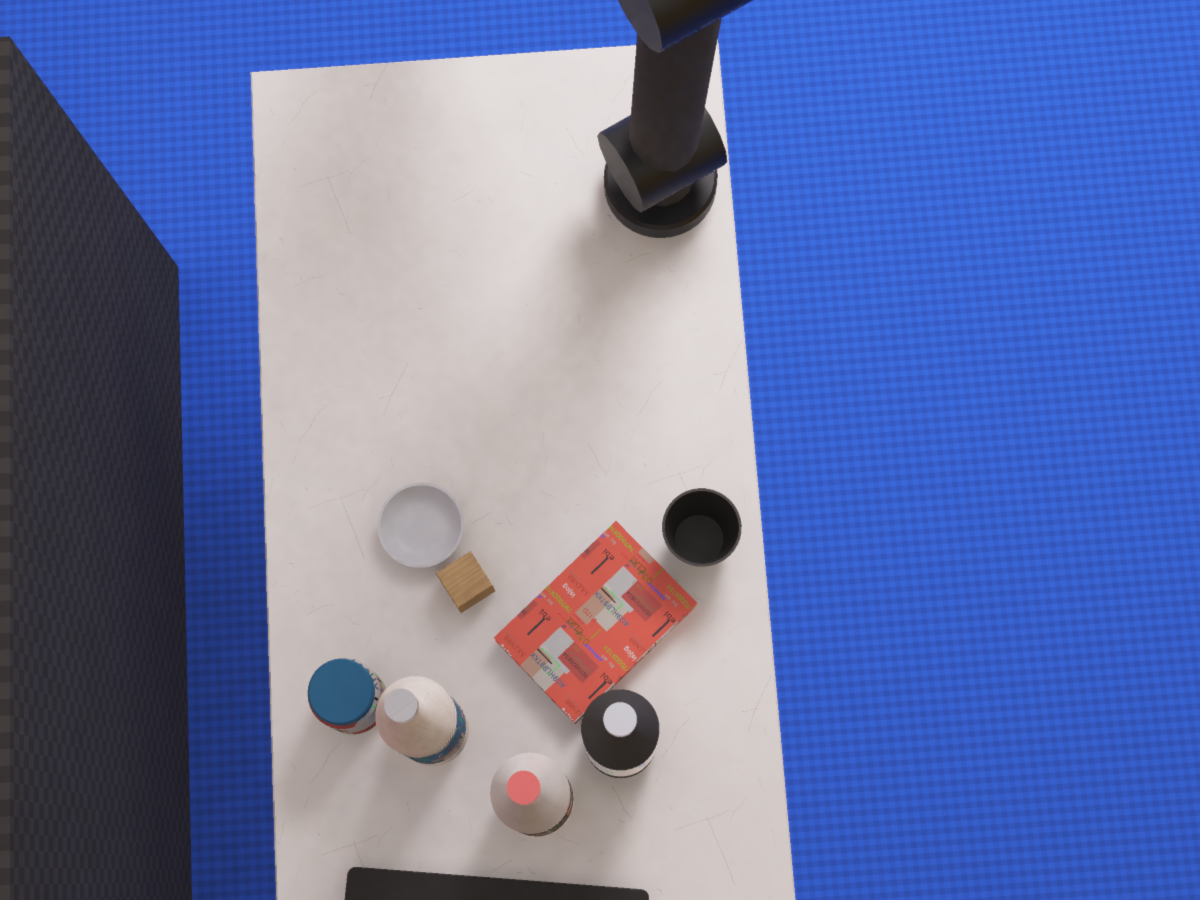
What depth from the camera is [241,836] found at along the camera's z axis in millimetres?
2665

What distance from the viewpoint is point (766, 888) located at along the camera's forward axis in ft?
6.452

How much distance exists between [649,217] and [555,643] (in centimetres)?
48.3

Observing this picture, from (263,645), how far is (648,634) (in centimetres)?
90.5

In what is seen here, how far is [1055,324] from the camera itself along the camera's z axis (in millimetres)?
2815

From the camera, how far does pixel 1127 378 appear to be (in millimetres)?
2795

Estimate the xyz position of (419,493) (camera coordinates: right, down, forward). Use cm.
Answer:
(-19.6, 4.7, 205.3)

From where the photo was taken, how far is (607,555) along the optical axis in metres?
2.020

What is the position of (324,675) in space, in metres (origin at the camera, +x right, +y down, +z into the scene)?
(-0.280, 0.229, 1.920)

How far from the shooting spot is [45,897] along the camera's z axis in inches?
77.91

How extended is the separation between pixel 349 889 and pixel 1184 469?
144.0 centimetres

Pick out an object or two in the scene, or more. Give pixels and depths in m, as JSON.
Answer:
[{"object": "bottle", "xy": [620, 733], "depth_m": 1.705}, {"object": "book", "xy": [595, 621], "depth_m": 2.005}]

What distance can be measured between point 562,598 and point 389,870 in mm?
335

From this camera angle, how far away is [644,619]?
2.005 m

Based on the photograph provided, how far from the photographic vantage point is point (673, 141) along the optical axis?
1901 millimetres

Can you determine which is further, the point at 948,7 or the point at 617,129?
the point at 948,7

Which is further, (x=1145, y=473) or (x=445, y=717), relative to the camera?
(x=1145, y=473)

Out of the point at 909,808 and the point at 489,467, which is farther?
the point at 909,808
